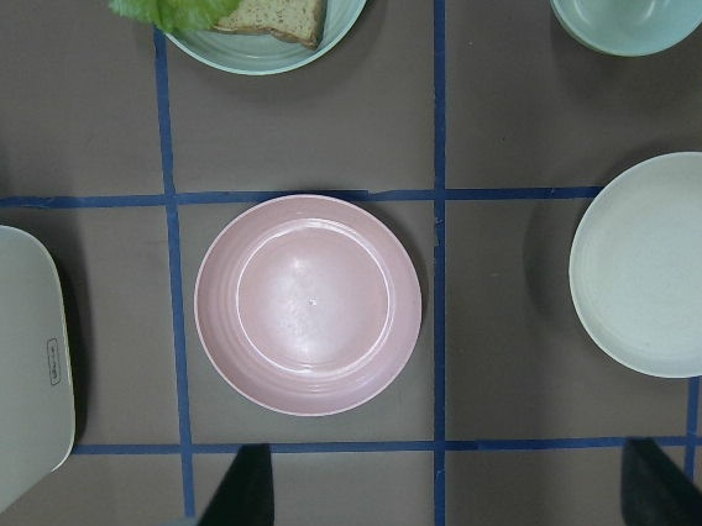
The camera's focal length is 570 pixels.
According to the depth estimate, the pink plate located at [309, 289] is fifty-three centimetres from the camera.
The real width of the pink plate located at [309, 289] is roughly twenty-one centimetres.
